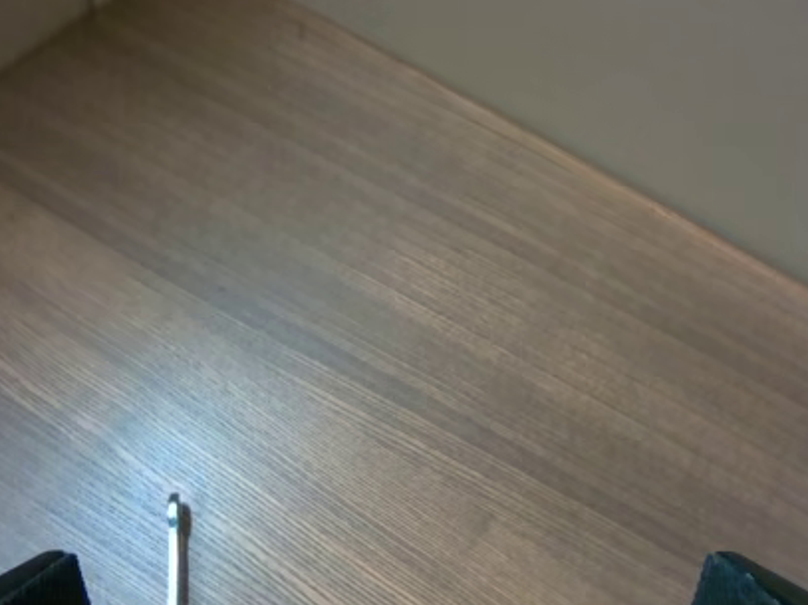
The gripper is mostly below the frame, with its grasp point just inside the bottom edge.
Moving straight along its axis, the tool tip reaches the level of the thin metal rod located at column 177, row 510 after 20.5 centimetres.
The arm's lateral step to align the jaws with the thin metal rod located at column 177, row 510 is 11.9 centimetres to the left.
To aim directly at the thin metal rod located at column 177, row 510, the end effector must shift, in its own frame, down.
